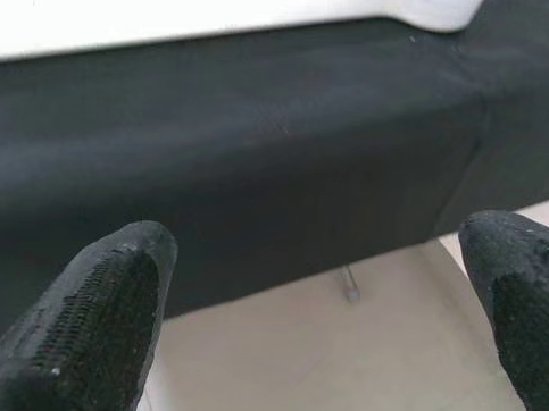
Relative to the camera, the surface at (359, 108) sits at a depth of 21.1 centimeters.
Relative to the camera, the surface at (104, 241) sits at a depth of 8.5 centimeters.
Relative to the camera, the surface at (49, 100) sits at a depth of 18.7 centimeters.
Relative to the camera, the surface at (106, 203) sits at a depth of 18.5 centimeters.
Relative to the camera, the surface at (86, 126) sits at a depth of 18.2 centimeters.
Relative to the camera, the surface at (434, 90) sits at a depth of 22.5 centimeters.
